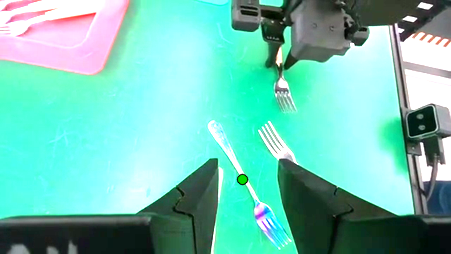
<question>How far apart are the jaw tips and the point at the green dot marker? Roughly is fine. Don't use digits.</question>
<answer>nineteen centimetres</answer>
